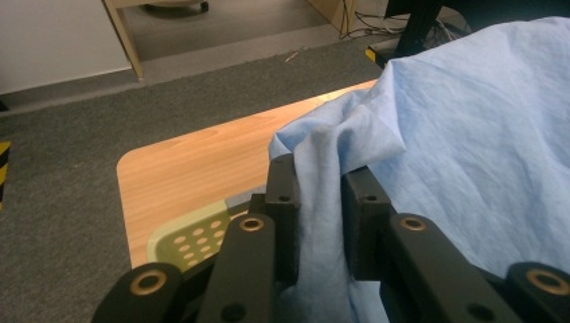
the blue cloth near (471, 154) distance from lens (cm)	12
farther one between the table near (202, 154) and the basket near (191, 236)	table
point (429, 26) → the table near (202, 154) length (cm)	151
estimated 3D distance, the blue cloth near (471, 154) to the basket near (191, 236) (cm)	20
